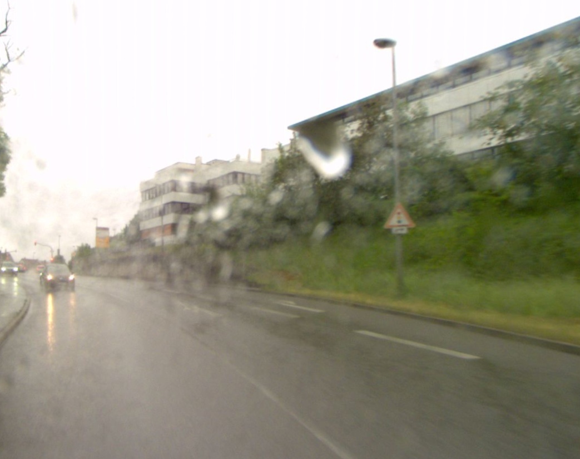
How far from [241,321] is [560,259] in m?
8.54

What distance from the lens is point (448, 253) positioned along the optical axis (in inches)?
803

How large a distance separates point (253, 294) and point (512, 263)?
10309mm

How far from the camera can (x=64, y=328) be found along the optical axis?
11.5 metres

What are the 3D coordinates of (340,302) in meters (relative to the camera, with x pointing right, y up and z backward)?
(1.31, -2.38, -17.26)

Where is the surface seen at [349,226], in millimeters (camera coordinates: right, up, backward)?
(2513, 82, -27882)

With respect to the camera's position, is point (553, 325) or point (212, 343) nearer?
point (212, 343)

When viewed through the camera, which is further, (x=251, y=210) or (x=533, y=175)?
(x=251, y=210)

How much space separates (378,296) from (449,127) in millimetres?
26588

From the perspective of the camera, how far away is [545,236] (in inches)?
624

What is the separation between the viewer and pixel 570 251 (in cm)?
1527

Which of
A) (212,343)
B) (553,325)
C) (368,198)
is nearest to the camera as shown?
(212,343)

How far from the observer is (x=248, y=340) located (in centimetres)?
1030

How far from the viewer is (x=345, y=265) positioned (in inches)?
891

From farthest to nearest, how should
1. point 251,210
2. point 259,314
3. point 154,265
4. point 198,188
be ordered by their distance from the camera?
point 198,188, point 154,265, point 251,210, point 259,314

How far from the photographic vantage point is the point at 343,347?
9.65m

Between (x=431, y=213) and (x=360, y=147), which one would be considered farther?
(x=360, y=147)

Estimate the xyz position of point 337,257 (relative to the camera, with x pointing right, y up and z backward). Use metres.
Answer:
(1.72, -1.28, -24.45)

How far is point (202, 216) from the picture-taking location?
3975cm

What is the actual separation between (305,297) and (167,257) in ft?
72.1

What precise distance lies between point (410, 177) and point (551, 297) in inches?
593

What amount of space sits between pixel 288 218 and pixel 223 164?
41976mm

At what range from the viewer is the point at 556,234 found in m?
16.8
